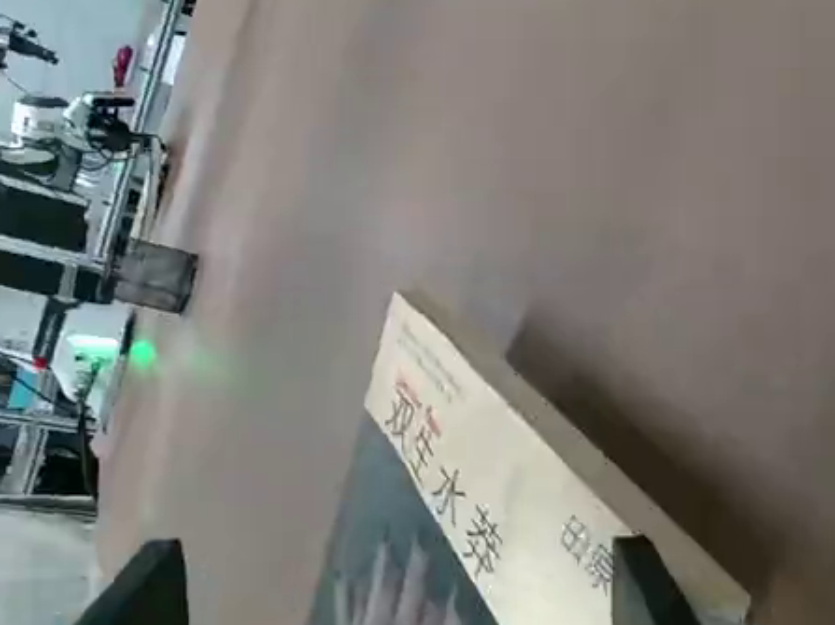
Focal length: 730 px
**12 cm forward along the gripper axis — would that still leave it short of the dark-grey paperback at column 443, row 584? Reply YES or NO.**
NO

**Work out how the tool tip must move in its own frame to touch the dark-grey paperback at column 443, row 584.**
0.8 cm right; 5.3 cm down; 7.7 cm forward

